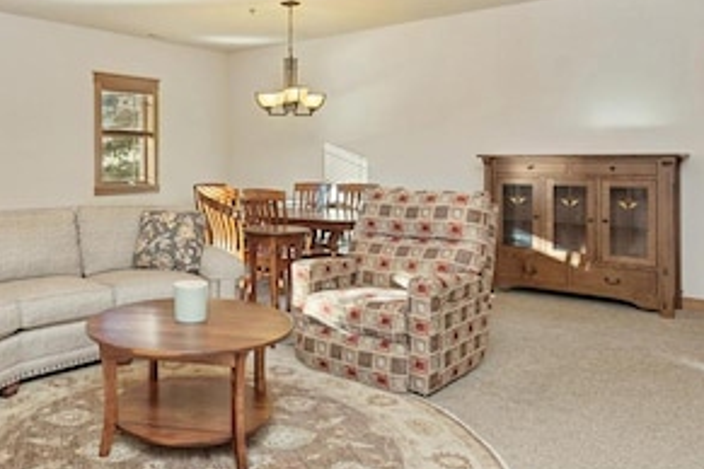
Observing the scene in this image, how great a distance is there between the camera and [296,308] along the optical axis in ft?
13.3

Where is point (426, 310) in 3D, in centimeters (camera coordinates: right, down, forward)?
(33, 36, 361)

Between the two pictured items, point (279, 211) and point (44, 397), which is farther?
point (279, 211)

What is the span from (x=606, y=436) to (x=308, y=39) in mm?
5420

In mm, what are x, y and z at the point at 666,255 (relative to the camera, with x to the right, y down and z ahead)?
(2179, 109, 5700)

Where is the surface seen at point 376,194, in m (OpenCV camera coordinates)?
(0.12, -0.27, 4.57)

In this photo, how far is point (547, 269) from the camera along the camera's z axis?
6.15 m

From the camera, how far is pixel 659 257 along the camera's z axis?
5721 millimetres

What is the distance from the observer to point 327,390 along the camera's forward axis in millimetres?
3644

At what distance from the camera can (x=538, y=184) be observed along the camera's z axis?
20.2ft

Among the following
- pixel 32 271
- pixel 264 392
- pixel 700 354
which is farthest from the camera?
pixel 700 354

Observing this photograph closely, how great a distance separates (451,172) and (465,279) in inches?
119

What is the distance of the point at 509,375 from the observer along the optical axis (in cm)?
410

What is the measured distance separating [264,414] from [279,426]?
0.18 metres

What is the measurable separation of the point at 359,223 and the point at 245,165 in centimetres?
415

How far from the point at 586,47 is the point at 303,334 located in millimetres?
3736

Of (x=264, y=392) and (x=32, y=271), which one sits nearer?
(x=264, y=392)

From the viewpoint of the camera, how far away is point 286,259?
18.8ft

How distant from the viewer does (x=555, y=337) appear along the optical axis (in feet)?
16.4

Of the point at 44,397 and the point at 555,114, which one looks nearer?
the point at 44,397

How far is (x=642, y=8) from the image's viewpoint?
19.4ft

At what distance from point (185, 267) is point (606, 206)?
11.0 feet

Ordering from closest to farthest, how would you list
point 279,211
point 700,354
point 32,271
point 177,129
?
point 32,271
point 700,354
point 279,211
point 177,129
